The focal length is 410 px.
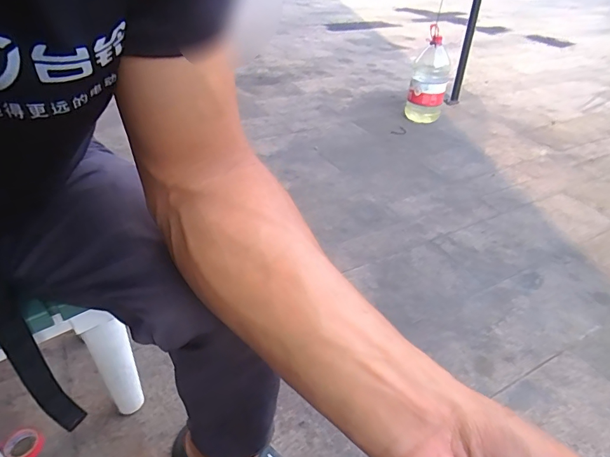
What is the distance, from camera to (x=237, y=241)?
0.25m

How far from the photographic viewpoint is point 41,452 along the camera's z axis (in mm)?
623

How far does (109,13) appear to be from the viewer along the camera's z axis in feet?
0.66

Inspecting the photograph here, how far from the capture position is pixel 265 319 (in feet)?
0.75

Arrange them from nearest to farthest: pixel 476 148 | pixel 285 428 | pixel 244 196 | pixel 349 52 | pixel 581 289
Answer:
pixel 244 196
pixel 285 428
pixel 581 289
pixel 476 148
pixel 349 52

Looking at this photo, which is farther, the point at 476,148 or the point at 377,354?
the point at 476,148

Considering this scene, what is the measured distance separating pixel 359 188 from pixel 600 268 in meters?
0.68

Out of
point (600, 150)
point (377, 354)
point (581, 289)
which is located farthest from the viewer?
point (600, 150)

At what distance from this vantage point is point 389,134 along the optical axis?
1589 millimetres

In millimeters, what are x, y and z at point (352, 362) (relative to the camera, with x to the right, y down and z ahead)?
(24, 68, 207)

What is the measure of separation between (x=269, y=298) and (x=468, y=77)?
2.26 metres

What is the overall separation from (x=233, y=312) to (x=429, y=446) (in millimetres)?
123

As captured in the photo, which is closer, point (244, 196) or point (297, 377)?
point (297, 377)

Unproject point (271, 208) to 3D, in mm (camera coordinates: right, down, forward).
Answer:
(-22, -13, 265)

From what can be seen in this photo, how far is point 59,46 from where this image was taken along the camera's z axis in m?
0.19

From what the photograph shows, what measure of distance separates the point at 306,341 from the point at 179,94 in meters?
0.16

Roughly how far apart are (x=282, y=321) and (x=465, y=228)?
3.479 ft

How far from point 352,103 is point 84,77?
68.42 inches

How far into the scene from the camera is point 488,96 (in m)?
2.03

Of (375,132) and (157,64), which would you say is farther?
(375,132)

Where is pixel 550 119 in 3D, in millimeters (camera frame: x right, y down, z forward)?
(1159, -514, 1927)

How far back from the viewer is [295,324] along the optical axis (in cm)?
22.0

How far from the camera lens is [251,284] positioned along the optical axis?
23.6cm
